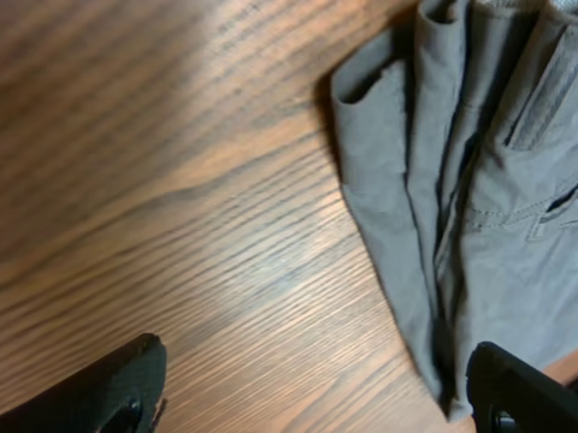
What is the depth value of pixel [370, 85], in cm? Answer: About 16.1cm
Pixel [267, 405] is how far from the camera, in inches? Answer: About 9.1in
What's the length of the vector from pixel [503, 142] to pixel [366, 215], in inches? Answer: About 2.8in
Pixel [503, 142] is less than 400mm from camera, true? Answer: Yes
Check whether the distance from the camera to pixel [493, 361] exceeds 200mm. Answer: No
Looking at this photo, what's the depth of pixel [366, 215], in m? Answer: About 0.191m
